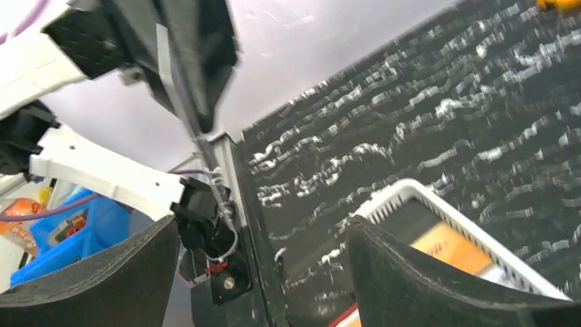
How far does the camera sit from the white slotted basket at (408, 190)?

roughly 48.0 centimetres

The gripper must shift which way to line up with the white slotted basket at (408, 190), left or right?

right

